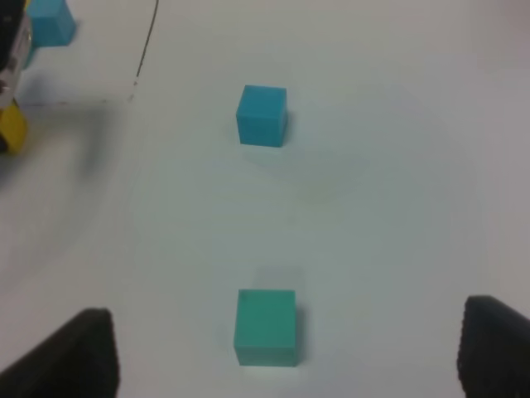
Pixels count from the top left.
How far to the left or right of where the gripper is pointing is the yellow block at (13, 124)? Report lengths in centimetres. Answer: Best guess: 21.3 cm left.
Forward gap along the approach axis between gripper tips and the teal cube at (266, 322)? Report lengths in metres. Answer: Roughly 0.162 m ahead of the tips.
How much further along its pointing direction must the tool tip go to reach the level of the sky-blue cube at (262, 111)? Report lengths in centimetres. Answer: About 32.5 cm along the axis.
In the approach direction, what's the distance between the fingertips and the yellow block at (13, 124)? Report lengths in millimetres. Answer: That'd be 344 mm.
